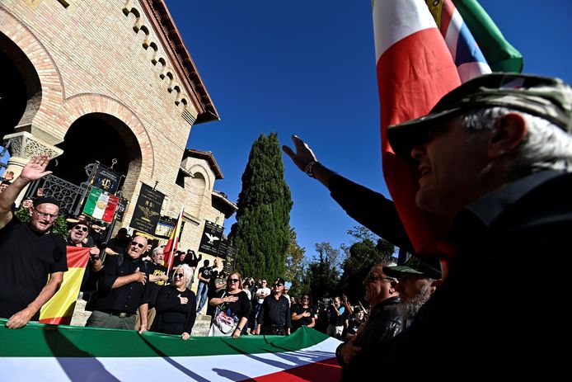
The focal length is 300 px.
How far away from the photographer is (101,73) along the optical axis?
9.95 meters

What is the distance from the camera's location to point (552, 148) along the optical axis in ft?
2.23

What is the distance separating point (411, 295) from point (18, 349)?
3129 millimetres

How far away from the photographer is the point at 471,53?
1.71 m

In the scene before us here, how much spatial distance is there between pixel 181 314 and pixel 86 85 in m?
8.37

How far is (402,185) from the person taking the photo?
1.35 meters

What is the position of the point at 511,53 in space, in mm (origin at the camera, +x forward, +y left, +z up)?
(1597, -1205, 736)

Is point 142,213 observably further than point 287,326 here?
Yes

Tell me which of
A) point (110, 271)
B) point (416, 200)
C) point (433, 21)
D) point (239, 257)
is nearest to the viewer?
point (416, 200)

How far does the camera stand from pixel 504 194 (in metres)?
0.58

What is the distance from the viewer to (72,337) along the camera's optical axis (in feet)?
9.06

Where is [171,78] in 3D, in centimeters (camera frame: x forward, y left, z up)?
(1284, 494, 482)

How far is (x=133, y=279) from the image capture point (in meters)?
4.43

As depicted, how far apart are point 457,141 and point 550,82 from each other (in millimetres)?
259

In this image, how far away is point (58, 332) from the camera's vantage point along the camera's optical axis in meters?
2.74

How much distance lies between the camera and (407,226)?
4.24ft

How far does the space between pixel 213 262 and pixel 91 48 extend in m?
12.1

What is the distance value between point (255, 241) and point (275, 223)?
2.56 m

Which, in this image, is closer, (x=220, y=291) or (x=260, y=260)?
(x=220, y=291)

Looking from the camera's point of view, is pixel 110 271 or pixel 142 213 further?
pixel 142 213

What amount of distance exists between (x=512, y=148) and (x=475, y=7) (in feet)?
5.38

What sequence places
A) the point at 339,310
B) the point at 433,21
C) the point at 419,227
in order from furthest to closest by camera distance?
1. the point at 339,310
2. the point at 433,21
3. the point at 419,227

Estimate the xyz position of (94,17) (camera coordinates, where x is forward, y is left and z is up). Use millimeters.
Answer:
(9867, 6332, 5720)
